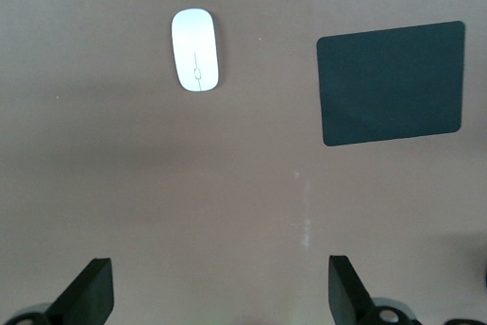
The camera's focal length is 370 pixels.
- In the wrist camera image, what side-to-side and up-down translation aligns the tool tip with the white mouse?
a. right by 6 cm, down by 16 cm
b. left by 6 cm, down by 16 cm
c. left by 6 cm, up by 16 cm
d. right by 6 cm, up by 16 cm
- c. left by 6 cm, up by 16 cm
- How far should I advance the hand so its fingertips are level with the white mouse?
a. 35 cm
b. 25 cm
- a. 35 cm
